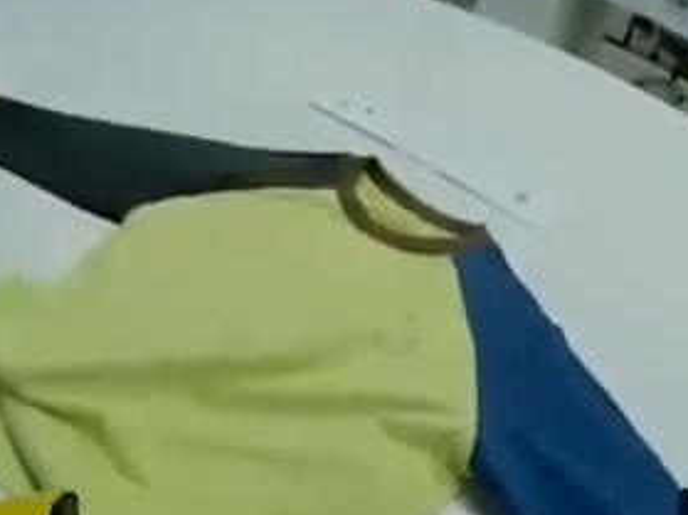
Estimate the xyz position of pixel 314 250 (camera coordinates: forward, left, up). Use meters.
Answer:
(0.393, 0.022, 0.006)

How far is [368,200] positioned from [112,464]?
292mm

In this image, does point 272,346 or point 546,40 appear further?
point 546,40

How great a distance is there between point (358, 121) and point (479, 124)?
6.00 inches

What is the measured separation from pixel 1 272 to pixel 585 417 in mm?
436

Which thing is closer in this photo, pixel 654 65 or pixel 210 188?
pixel 210 188

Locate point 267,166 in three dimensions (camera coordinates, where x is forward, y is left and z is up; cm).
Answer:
(47.0, 7.0, 8.3)

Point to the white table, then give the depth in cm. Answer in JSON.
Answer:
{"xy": [215, 23], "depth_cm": 76.8}

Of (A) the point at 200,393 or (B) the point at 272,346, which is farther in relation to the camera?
(B) the point at 272,346

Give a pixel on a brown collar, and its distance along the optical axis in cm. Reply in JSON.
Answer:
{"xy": [413, 215], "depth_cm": 43.9}

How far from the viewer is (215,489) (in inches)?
9.87

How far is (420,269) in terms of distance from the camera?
39.0cm

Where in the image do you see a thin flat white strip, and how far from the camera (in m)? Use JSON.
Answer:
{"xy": [425, 158], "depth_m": 0.522}

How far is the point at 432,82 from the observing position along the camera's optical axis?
0.679 metres

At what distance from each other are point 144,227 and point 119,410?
15.5 centimetres

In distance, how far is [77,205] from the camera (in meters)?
0.407

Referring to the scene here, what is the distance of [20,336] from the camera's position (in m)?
0.274

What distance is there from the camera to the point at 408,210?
44.2cm

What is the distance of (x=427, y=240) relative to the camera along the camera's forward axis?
416mm

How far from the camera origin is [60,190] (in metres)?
0.416
